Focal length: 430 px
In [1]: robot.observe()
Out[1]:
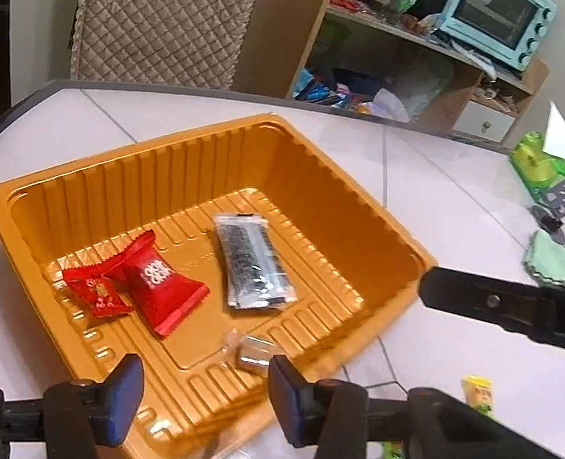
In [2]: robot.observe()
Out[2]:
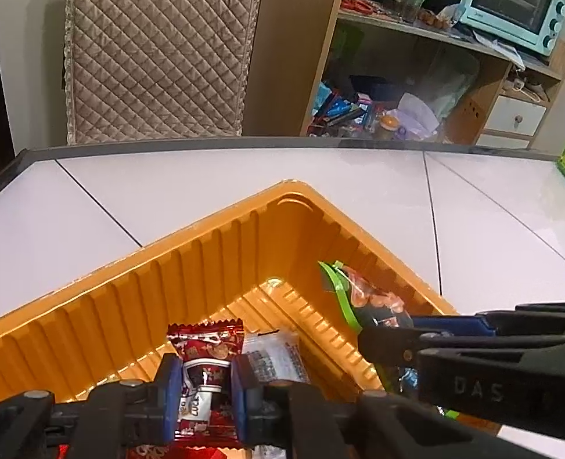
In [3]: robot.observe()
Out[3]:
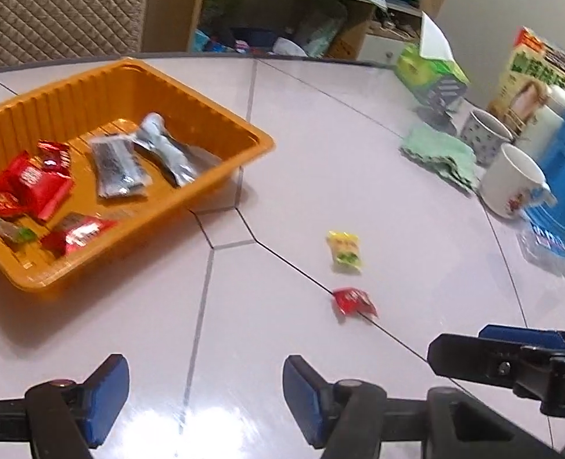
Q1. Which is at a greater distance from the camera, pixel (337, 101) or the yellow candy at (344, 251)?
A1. pixel (337, 101)

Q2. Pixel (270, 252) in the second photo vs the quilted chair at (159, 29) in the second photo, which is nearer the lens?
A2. pixel (270, 252) in the second photo

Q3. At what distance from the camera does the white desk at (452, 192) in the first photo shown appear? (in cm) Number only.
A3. 57.9

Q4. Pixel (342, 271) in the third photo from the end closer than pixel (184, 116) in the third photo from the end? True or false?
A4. True.

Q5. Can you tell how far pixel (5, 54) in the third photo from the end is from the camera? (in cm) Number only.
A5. 168.9

